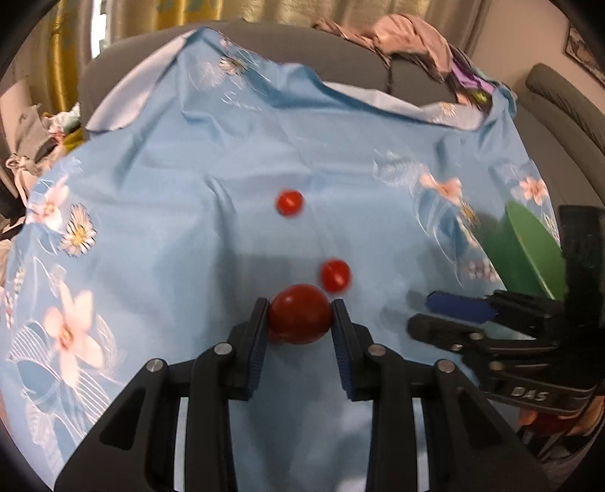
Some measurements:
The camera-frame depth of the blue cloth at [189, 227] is one hundred seventy-five millimetres.
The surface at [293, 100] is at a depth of four hundred ten millimetres.
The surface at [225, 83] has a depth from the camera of three hundred fifty-two millimetres.
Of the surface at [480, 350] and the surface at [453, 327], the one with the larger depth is the surface at [453, 327].
